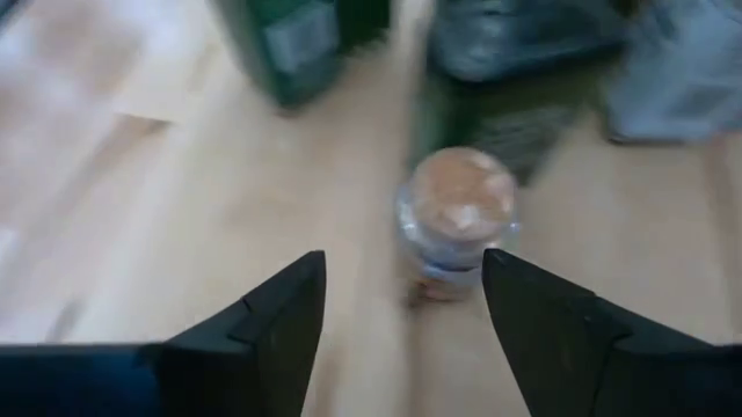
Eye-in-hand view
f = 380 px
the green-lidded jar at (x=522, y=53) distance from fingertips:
6.9 cm.
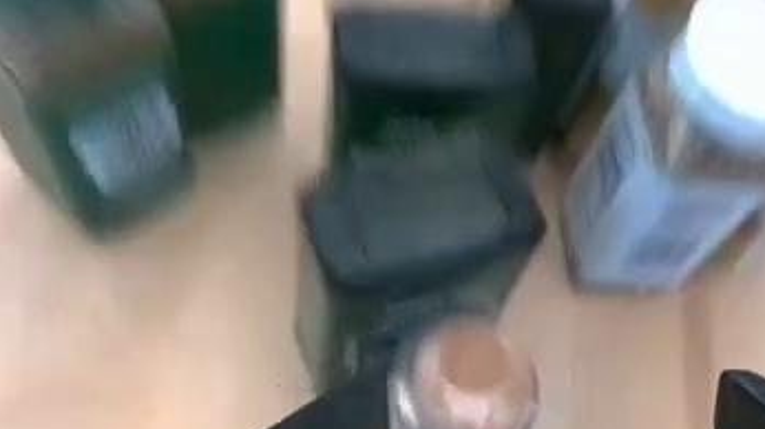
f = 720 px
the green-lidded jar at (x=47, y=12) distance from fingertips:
14.5 cm.
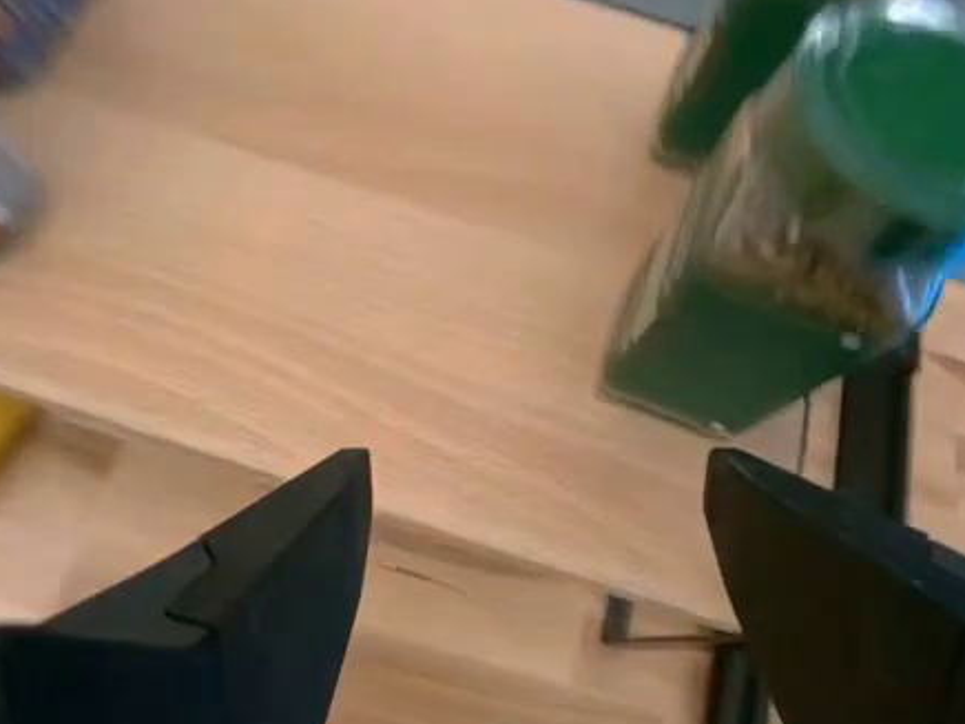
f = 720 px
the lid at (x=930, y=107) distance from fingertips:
8.9 cm.
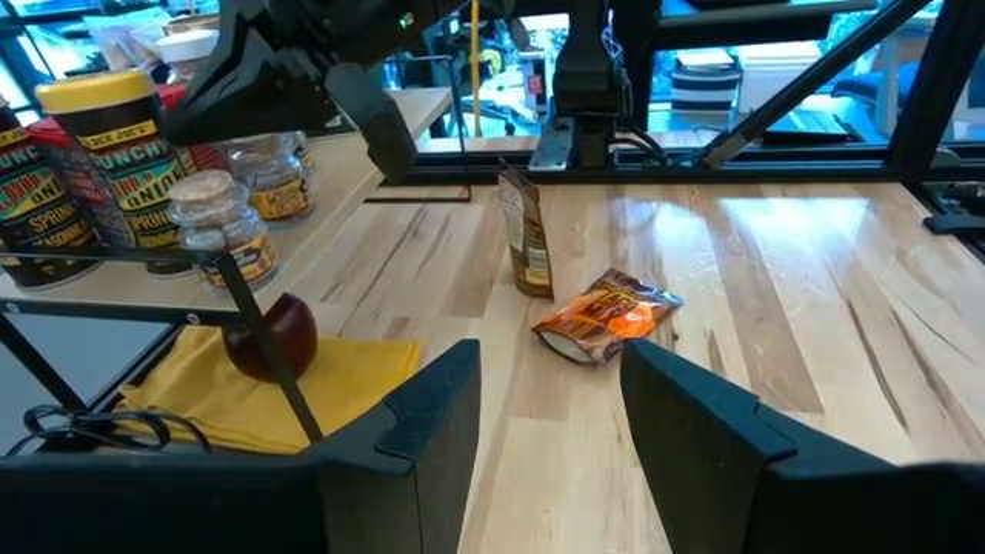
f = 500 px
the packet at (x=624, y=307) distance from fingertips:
34.9 cm.
